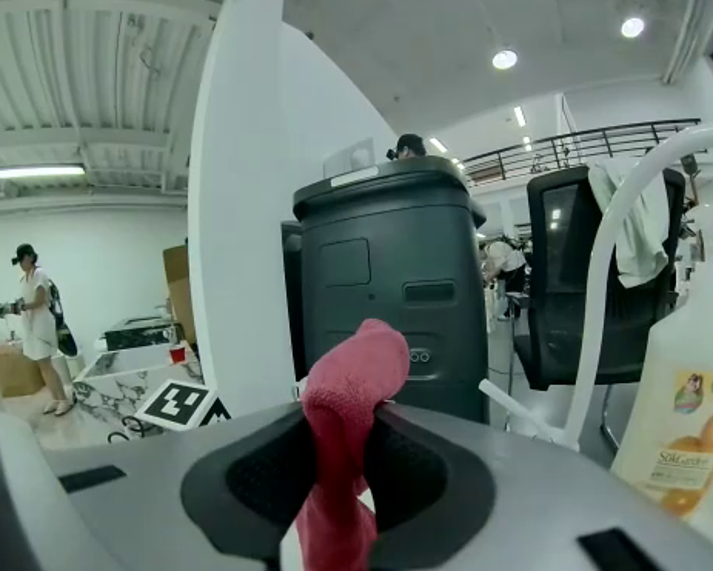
What distance is the surface at (364, 310) from the camera at? 24.9 inches
Compute the norm of the vector from the surface at (224, 166) to the surface at (193, 317). 55.5 inches
Could you estimate how far the surface at (473, 302) is from the camera? 22.0 inches
Which one is less deep in the scene, the surface at (224, 166) or the surface at (391, 379)? The surface at (391, 379)
Distance of the surface at (435, 393) from the lens? 22.3 inches
Estimate the distance that separates the surface at (473, 302) and the surface at (391, 379). 21.0 inches
Between the surface at (473, 323) and the surface at (193, 317), what's closest to the camera? The surface at (473, 323)
Kindly provide the distance between the surface at (473, 323) and the surface at (435, 393). 8.0 inches
